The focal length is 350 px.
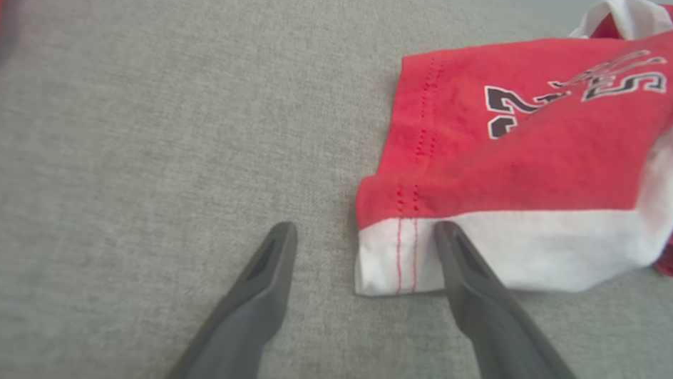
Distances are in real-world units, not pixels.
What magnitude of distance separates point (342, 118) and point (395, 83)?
0.039 metres

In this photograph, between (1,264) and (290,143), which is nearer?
(1,264)

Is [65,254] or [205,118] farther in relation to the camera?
[205,118]

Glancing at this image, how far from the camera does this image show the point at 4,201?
3.38 inches

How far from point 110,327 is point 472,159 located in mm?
103

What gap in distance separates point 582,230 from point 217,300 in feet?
0.321

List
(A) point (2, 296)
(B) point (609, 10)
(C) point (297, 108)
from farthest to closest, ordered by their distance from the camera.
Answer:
(B) point (609, 10)
(C) point (297, 108)
(A) point (2, 296)

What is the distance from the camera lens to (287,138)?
11.9 centimetres

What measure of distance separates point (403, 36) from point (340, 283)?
0.445 feet

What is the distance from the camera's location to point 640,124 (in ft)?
0.305

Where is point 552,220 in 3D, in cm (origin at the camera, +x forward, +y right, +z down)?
(9.2, 6.0, 0.9)

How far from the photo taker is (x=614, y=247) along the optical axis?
0.091 metres

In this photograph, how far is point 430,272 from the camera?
3.99 inches

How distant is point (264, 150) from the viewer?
4.49 inches

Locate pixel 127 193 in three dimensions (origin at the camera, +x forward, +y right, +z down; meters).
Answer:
(0.095, -0.053, 0.001)

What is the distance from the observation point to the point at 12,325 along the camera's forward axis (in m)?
0.076

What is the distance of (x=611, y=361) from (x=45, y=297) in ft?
0.548

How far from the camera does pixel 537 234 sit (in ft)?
0.306

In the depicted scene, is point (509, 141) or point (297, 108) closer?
point (509, 141)

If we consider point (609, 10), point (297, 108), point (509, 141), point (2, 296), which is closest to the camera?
point (2, 296)

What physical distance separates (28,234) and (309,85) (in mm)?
93

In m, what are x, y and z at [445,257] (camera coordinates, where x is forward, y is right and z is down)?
(0.089, 0.028, 0.018)

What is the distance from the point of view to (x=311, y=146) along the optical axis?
120 mm
